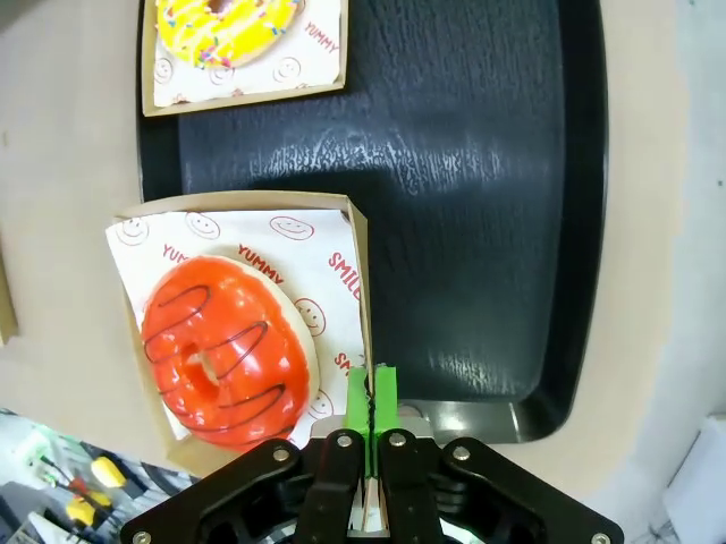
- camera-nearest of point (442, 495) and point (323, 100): point (442, 495)
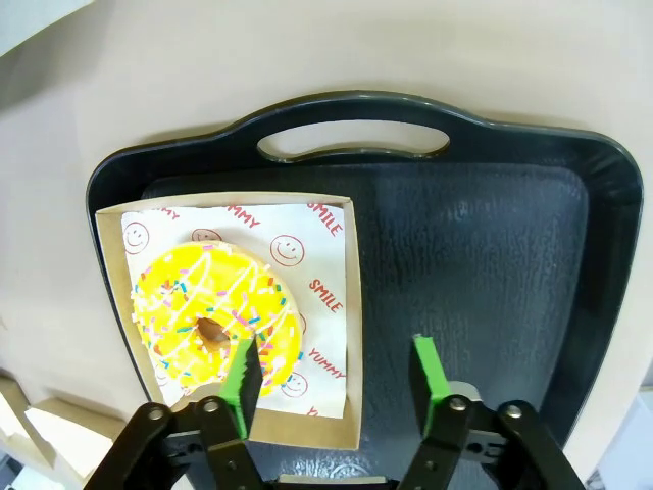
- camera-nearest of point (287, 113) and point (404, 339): point (287, 113)
